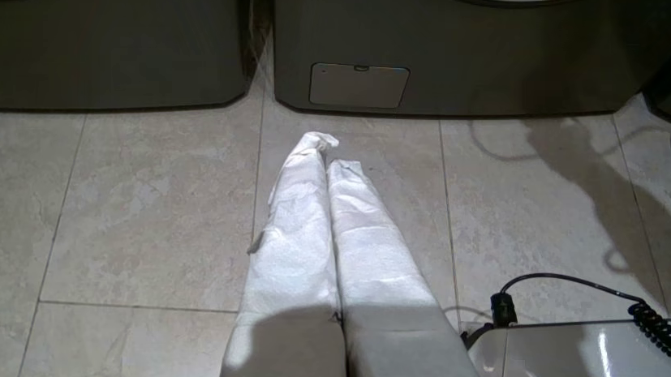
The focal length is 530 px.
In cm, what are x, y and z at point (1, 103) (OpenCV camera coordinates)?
(-66.6, -17.0, 99.2)

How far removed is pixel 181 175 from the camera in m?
0.996

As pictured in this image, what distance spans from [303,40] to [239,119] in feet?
0.823

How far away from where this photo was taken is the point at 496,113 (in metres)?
1.075

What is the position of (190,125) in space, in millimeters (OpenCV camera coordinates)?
(-294, -126, 1048)

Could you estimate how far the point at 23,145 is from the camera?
1002 millimetres

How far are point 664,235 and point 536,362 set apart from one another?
0.540 m

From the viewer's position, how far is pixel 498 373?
0.608 m

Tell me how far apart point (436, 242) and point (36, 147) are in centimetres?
79.6

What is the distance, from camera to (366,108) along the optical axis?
1049 millimetres

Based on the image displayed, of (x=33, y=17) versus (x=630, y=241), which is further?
(x=630, y=241)

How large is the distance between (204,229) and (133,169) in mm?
194

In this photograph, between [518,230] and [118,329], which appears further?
[518,230]

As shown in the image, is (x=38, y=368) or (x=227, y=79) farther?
(x=227, y=79)

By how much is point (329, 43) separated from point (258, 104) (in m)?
0.256

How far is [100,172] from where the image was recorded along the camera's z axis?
3.236ft

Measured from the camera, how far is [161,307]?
879 mm

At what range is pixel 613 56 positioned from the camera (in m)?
0.944

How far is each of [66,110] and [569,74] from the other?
0.960 metres

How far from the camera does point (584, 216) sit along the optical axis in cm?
101.2

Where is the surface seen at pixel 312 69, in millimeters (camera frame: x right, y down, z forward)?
(-43, -210, 947)
